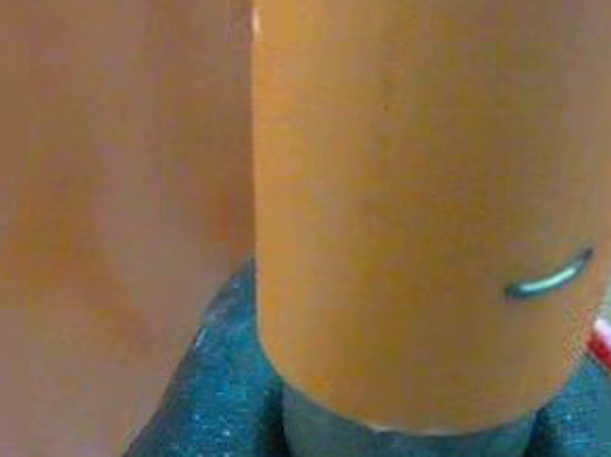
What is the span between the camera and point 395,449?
6.1 cm

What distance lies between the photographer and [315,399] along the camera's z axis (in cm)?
6.0

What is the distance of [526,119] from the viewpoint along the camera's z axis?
5.3cm

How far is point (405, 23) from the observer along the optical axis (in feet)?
0.17

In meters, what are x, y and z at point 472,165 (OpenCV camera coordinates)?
(0.011, -0.004, 0.054)

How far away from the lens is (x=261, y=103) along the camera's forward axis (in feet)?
0.19

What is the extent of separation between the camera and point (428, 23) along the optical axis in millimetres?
51

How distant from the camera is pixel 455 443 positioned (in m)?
0.06

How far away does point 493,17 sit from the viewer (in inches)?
1.97

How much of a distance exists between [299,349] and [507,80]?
23 mm

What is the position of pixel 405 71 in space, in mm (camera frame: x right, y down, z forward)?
(6, -9, 52)

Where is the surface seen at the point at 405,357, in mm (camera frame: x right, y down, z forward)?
(7, 9, 56)

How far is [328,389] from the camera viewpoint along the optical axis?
5.9 centimetres
